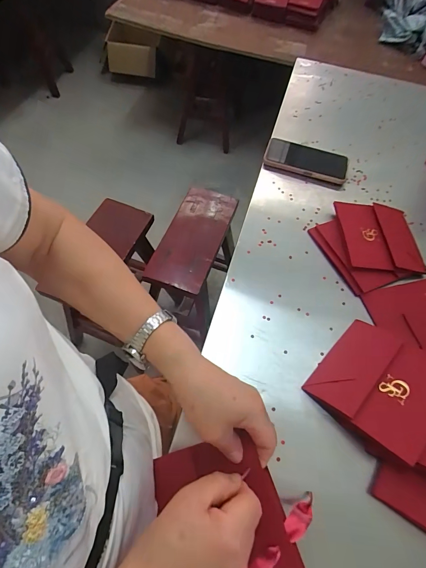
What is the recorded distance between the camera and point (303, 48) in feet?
4.442

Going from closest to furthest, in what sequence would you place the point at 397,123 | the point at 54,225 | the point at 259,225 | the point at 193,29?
the point at 54,225 → the point at 259,225 → the point at 397,123 → the point at 193,29

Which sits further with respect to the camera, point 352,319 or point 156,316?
point 352,319

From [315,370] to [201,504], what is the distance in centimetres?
23.9

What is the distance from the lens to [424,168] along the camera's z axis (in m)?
0.654

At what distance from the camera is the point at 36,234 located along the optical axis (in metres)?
0.277

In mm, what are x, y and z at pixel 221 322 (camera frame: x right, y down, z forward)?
(13, 55, 452)

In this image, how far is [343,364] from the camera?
424mm

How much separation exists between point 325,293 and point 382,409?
180 millimetres

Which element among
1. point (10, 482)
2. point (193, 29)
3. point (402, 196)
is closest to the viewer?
point (10, 482)

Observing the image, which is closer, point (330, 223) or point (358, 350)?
point (358, 350)

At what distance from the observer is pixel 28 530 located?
0.187 metres

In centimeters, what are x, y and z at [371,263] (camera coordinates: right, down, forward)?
(25.9, -3.4, 51.2)

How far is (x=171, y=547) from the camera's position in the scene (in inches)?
9.26

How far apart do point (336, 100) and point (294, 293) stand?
54.1 centimetres

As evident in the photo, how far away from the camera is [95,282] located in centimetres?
29.4

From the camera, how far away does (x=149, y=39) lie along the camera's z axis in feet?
5.950

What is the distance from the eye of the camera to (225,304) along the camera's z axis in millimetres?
465

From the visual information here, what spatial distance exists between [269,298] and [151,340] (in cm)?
24.3

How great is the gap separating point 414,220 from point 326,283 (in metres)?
0.239

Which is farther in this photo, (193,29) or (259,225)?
(193,29)

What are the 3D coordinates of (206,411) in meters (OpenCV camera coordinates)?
(-0.006, 0.113, 0.279)

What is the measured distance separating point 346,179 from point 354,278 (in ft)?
0.749
